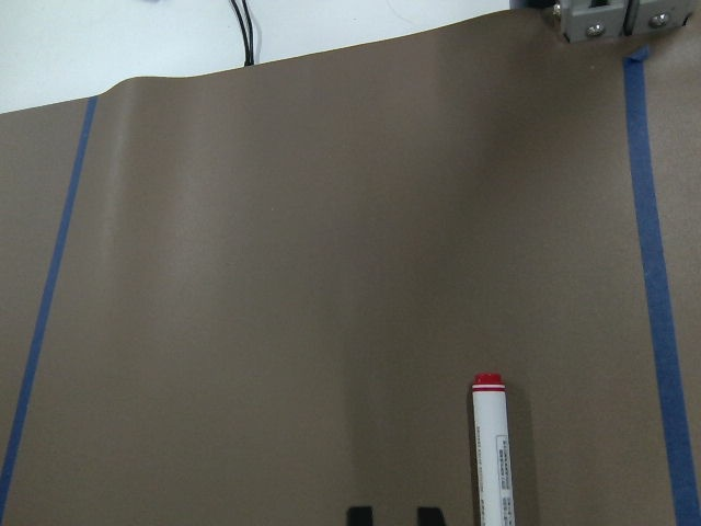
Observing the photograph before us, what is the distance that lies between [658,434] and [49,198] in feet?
1.45

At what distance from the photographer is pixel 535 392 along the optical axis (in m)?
0.25

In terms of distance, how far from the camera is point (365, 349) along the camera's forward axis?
0.945ft

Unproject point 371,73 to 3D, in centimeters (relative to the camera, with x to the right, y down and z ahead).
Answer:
(1.4, -12.7, 34.3)

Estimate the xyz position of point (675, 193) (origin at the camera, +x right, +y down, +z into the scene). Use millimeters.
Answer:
(167, -35, 260)

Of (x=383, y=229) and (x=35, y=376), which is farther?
(x=35, y=376)

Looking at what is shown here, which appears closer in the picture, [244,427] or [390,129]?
[244,427]

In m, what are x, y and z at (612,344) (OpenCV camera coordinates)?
(0.129, 0.041, 0.249)

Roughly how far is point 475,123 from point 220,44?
36.1 cm

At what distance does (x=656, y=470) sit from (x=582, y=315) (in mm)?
76

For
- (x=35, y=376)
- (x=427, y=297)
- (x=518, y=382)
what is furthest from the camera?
(x=35, y=376)

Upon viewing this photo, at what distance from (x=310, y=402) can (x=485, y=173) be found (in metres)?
0.17

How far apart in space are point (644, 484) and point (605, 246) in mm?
115

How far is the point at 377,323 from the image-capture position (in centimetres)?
29.0

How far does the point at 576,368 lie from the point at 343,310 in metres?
0.13

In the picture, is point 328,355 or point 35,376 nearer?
point 328,355

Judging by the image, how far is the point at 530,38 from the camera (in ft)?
1.02

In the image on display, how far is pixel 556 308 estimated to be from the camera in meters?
0.26

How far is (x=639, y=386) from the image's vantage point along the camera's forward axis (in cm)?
24.0

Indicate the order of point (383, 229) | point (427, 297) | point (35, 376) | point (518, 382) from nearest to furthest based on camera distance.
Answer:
point (518, 382) → point (427, 297) → point (383, 229) → point (35, 376)

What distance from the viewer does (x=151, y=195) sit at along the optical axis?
1.226 ft

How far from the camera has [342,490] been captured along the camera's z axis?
0.881 ft

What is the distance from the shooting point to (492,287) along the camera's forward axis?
10.85 inches
